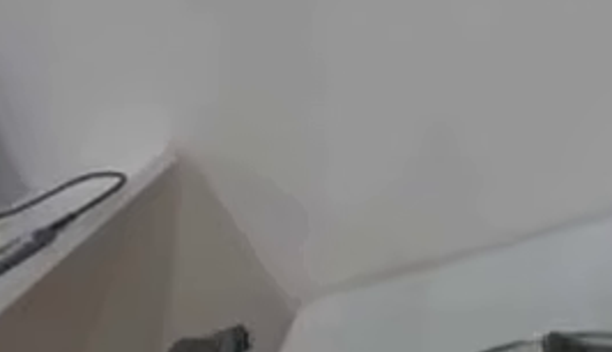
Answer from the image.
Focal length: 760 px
**How far is the spot at (x=228, y=288) away from the spot at (x=459, y=318), in inches?**
11.2 inches.

**How far away from the viewer does the spot at (x=459, y=318) sit, in inches?**
25.0 inches.

**The spot at (x=606, y=58) and the spot at (x=279, y=293): which of them is farther from the lens?**
The spot at (x=279, y=293).

